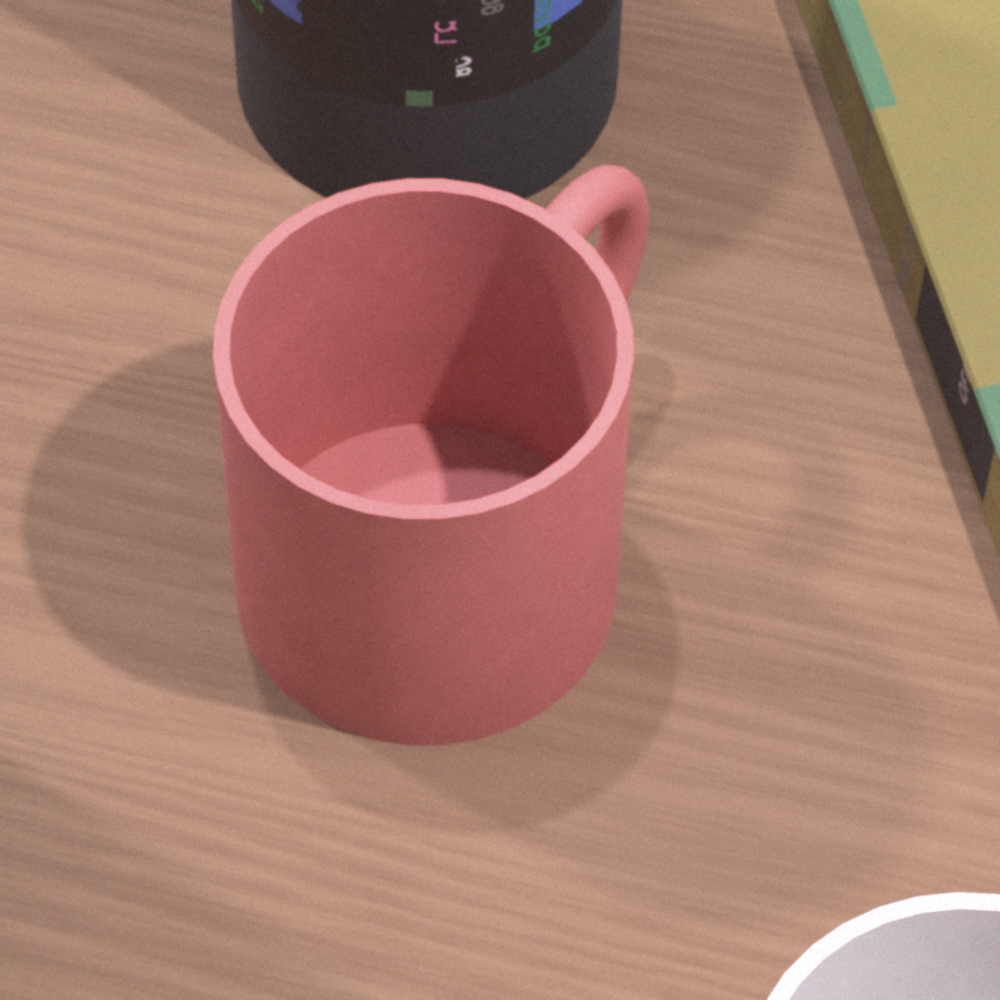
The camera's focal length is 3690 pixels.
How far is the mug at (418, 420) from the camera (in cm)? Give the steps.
Physical span ~ 11.5 cm
Edge pixels: (391, 742), (440, 179)
Apparent span = sqrt((440 - 391)**2 + (742 - 179)**2) = 565 px
Distance from the camera = focal length * physical span / apparent span = 3690 * 11.5 / 565 = 75.1 cm
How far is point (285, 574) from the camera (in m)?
0.716
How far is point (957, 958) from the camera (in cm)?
64.7
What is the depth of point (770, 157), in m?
0.837
